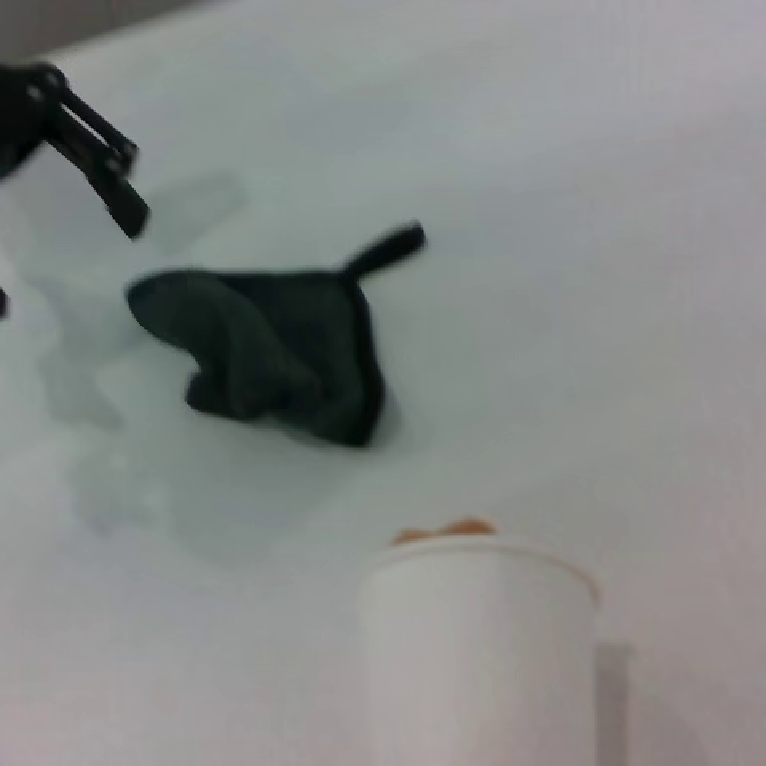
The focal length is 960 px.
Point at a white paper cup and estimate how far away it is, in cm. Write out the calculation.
Position in the image: (481, 639)
Edges: (366, 651), (592, 651)
Size in the image = 592 - 366 = 226 px
Real size ~ 6.2 cm
Distance from the camera = focal length * real size / size in the image = 960 * 6.2 / 226 = 26.3 cm
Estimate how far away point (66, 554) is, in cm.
38.6
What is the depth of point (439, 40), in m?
0.60
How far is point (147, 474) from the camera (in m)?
0.41
